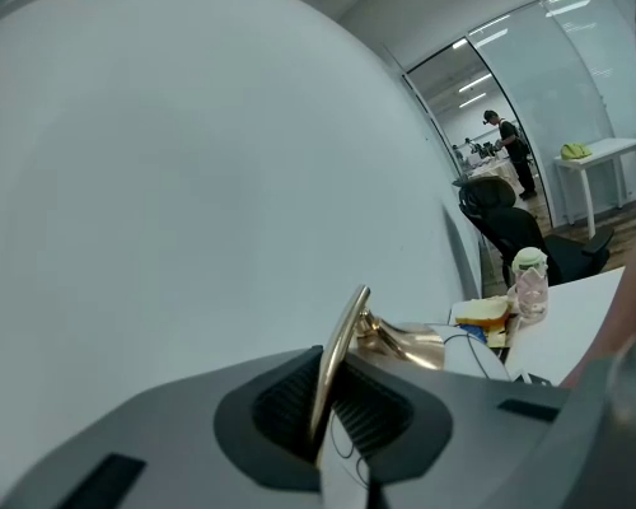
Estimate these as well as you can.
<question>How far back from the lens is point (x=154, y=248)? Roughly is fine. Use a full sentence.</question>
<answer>Point (x=154, y=248) is at a depth of 14cm.</answer>
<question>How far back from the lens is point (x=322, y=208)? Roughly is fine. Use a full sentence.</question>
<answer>Point (x=322, y=208) is at a depth of 28cm.</answer>
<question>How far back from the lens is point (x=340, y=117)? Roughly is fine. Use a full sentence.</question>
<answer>Point (x=340, y=117) is at a depth of 39cm.</answer>
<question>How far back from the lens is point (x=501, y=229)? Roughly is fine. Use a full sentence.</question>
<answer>Point (x=501, y=229) is at a depth of 65cm.</answer>
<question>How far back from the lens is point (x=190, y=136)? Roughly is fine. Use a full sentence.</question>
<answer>Point (x=190, y=136) is at a depth of 17cm.</answer>
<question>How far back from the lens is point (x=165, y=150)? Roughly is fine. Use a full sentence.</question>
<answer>Point (x=165, y=150) is at a depth of 15cm.</answer>
